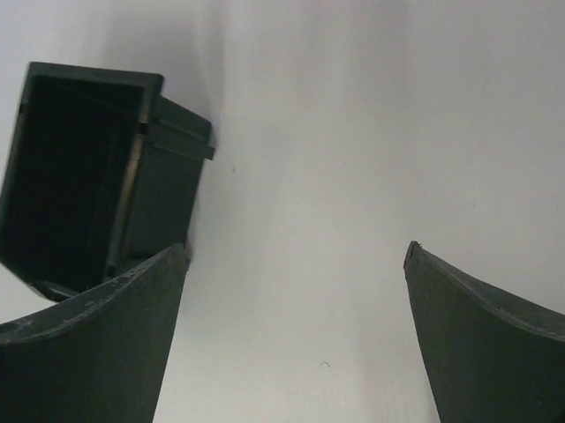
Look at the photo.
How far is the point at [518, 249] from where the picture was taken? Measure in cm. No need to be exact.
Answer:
21 cm.
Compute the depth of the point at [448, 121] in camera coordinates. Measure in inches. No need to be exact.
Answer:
9 in.
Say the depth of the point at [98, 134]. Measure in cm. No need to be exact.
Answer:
32 cm.
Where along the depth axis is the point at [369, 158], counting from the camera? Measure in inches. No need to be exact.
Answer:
10 in.
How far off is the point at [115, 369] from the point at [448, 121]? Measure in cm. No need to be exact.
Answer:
22 cm.
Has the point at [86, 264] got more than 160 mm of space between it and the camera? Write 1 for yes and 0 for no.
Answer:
1
